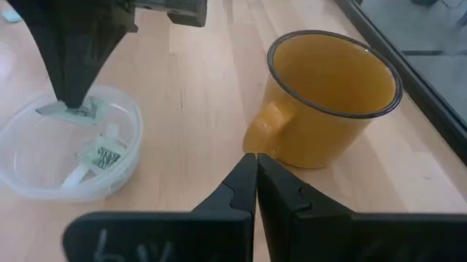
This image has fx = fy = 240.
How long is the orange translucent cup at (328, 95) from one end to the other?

roughly 13.4 cm

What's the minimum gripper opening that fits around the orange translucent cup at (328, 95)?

roughly 8.5 cm

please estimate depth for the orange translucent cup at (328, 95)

roughly 26.3 cm

